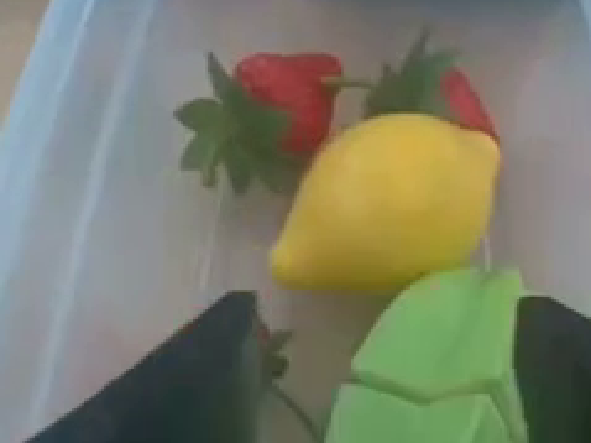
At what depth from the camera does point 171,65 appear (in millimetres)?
204

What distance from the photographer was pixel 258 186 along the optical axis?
8.74 inches

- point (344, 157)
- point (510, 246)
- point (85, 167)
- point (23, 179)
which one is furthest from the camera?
point (510, 246)

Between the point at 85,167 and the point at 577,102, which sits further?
the point at 577,102

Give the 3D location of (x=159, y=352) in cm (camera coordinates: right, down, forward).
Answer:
(-1.5, 1.4, 8.6)

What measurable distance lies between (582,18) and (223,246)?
11.0 cm

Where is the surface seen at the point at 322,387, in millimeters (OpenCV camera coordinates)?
(6, 39, 187)

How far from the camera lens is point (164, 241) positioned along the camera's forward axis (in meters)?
0.20

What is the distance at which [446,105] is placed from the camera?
0.22 metres

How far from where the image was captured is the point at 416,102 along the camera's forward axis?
0.731 feet

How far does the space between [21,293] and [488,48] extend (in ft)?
0.52

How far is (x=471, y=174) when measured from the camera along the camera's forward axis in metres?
0.19

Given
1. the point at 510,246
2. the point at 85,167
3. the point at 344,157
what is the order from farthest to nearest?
1. the point at 510,246
2. the point at 344,157
3. the point at 85,167

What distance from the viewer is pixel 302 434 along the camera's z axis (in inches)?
7.10

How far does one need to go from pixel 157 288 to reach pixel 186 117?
1.86 inches

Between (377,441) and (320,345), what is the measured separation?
5.1 centimetres

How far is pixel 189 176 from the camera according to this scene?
0.22 metres

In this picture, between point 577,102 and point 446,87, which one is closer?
point 577,102

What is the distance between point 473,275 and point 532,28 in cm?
9.6

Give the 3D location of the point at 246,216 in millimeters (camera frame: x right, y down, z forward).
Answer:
(-13, -1, 218)

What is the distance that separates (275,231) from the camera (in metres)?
0.21

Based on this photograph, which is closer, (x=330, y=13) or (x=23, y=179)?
(x=23, y=179)

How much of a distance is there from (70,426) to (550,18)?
0.19m
